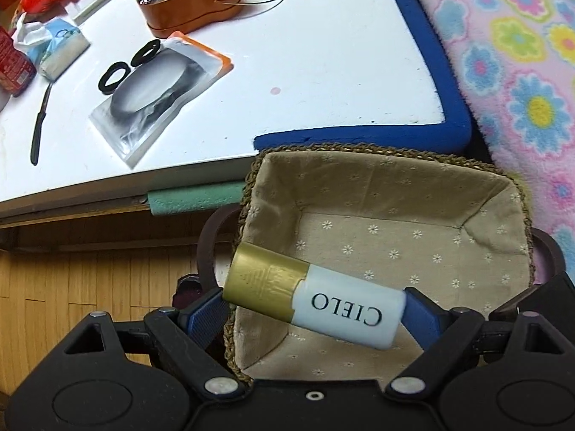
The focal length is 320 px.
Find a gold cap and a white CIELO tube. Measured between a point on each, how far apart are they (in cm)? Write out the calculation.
Gold cap: at (262, 280), depth ≈ 13.0 cm
White CIELO tube: at (324, 301), depth ≈ 12.8 cm
Difference across the image ≈ 2.7 cm
Depth difference = 13.0 - 12.8 = 0.2 cm
Total distance = sqrt(difference across the image^2 + depth difference^2) = sqrt(2.7^2 + 0.2^2) = 2.7 cm
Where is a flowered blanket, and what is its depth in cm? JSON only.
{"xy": [552, 65], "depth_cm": 21.9}
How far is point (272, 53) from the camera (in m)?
0.324
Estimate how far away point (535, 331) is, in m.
0.079
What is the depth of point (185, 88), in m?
0.298
